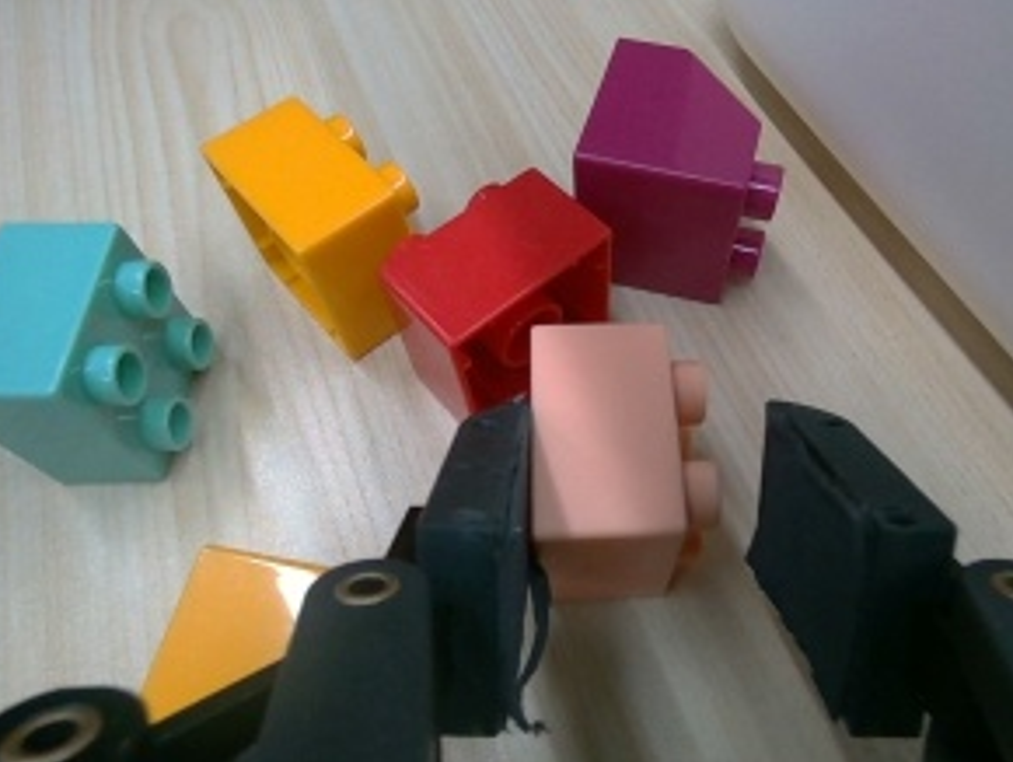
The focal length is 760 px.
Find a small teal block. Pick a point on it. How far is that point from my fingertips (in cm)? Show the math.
Where the fingertips would meet: at (642, 456), depth ~ 11.2 cm
Small teal block: at (75, 351), depth ~ 10.8 cm
Ahead = object depth - fingertip depth = 10.8 - 11.2 = -0.4 cm
Right of the fingertips ~ -8.1 cm
Down from the fingertips ~ -1.5 cm
Straight-line distance = sqrt(ahead**2 + right**2 + down**2) = sqrt((-0.4)**2 + (-8.1)**2 + (-1.5)**2) = 8.2 cm
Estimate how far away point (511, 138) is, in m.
0.170
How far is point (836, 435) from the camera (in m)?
0.088
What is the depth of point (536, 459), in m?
0.087
